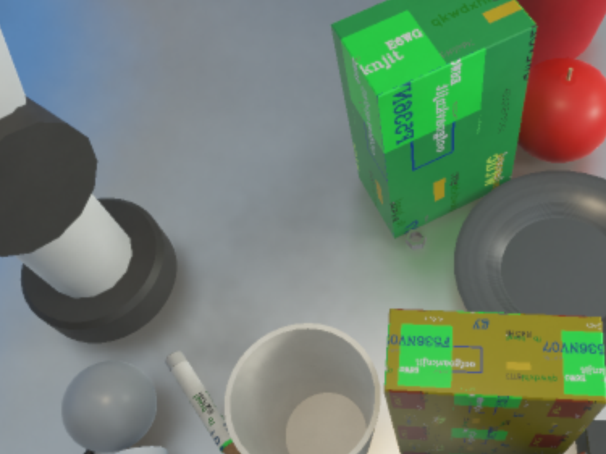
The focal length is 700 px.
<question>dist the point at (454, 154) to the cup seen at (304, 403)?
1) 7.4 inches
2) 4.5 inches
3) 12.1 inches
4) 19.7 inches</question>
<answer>1) 7.4 inches</answer>
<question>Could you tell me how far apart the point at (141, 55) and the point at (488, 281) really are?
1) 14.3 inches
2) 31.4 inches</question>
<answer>1) 14.3 inches</answer>
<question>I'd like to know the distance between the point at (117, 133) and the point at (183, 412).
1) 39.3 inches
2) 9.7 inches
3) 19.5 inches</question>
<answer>2) 9.7 inches</answer>
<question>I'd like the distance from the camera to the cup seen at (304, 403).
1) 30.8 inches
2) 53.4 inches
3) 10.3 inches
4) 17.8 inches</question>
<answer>4) 17.8 inches</answer>
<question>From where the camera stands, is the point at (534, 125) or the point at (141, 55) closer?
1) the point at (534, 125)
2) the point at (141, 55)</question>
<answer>1) the point at (534, 125)</answer>
